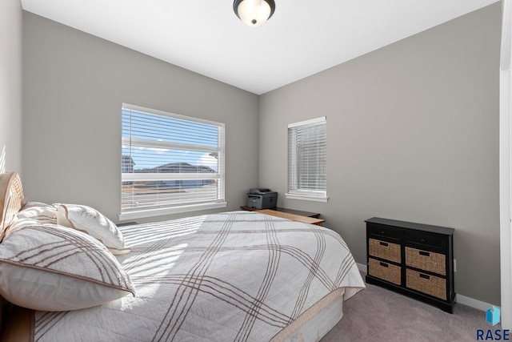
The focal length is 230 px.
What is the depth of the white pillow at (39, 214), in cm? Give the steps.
Edges: (16, 214), (57, 218)
Real size ≈ 23.2 cm
Size in the image = √((57 - 16)² + (218 - 214)²) = 41 px
Depth = focal length × real size / size in the image = 230 × 23.2 / 41 = 130.1 cm
